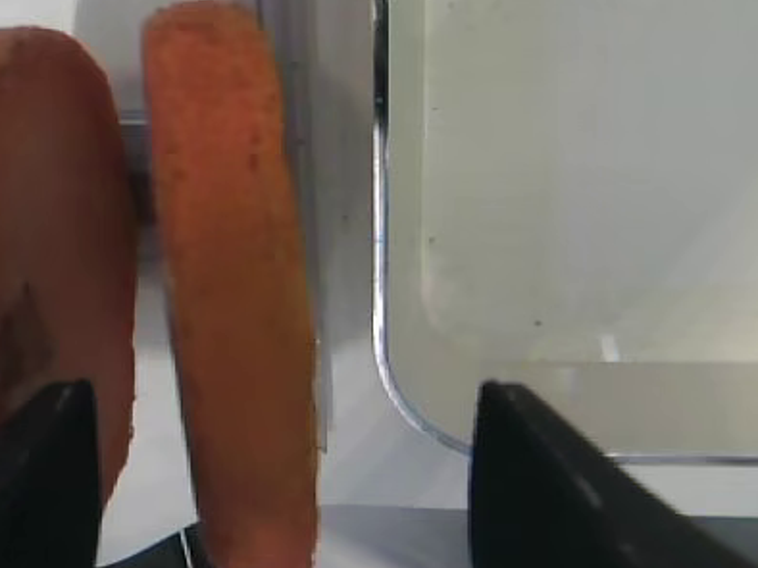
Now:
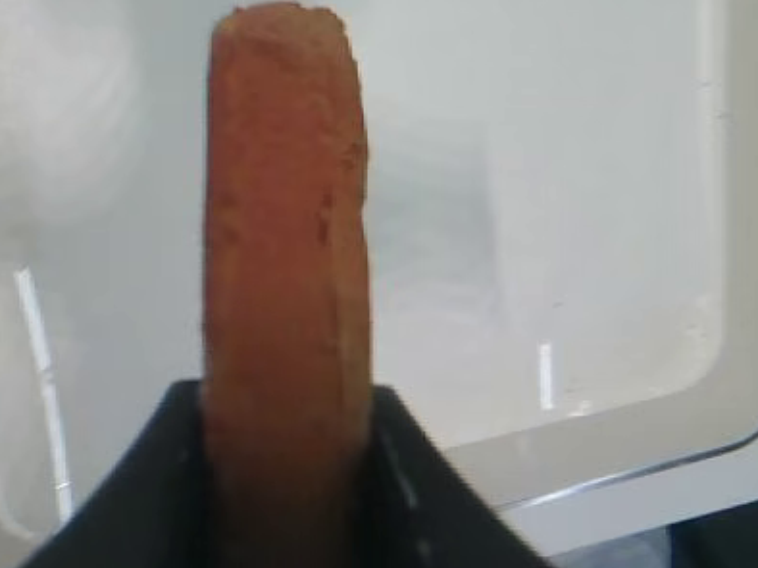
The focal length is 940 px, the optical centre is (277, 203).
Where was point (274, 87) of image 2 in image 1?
moved
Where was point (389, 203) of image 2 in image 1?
out of view
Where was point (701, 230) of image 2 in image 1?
out of view
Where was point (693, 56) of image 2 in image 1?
out of view
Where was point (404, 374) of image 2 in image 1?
out of view
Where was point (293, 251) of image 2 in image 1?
moved
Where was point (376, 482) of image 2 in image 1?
on the gripper
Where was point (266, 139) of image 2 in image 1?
moved
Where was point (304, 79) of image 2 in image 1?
moved
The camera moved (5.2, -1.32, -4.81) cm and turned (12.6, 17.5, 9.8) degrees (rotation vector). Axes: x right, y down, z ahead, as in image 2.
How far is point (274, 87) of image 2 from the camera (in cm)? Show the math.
Same point in image 1: it moved, so can't triangulate
Depth by eye ~ 9.4 cm
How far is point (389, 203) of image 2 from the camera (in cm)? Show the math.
Same point in image 1: out of view, so can't triangulate
Depth by eye ~ 26.9 cm
